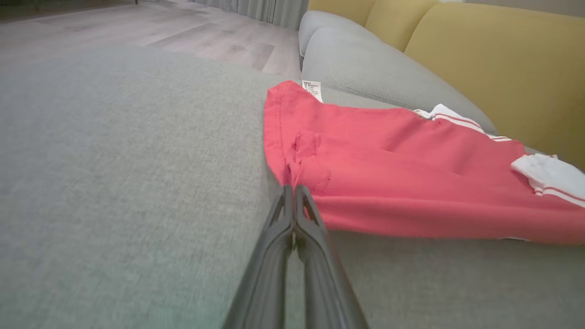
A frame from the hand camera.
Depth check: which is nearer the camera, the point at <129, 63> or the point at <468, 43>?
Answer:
The point at <129, 63>.
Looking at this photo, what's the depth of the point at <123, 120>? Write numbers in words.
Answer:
Nineteen centimetres.
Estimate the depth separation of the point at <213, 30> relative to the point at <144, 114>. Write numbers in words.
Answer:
One hundred seventy-eight centimetres.
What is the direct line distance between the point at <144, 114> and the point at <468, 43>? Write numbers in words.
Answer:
One hundred twenty-two centimetres.
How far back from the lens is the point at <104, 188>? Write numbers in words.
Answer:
Fourteen centimetres.
